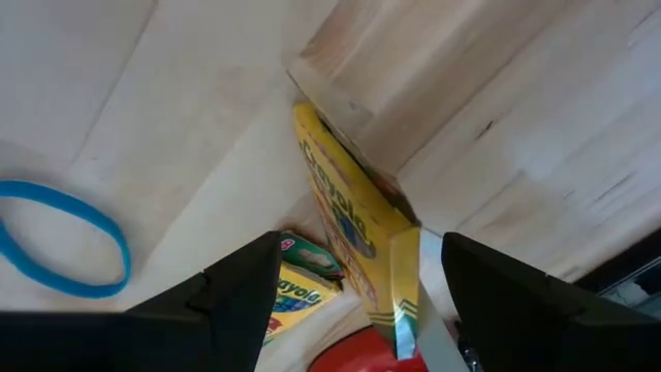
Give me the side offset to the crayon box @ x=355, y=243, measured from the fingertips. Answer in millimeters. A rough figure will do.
For the crayon box @ x=355, y=243: 2 millimetres to the left.
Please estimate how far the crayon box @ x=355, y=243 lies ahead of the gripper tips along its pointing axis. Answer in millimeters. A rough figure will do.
The crayon box @ x=355, y=243: 10 millimetres.
